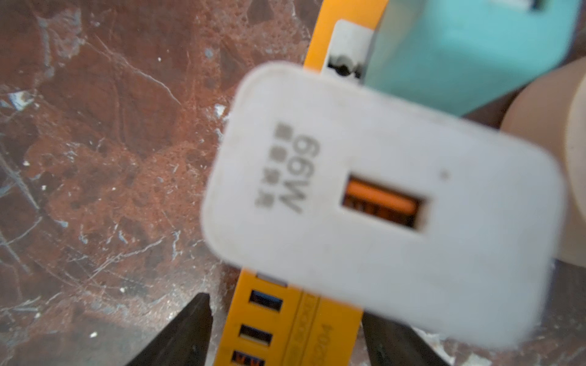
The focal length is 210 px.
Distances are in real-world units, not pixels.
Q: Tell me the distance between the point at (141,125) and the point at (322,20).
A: Roughly 10.2 cm.
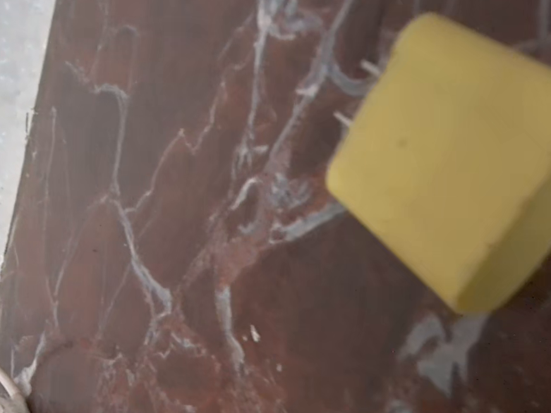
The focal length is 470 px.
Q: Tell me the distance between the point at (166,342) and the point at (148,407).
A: Roughly 3.3 cm.
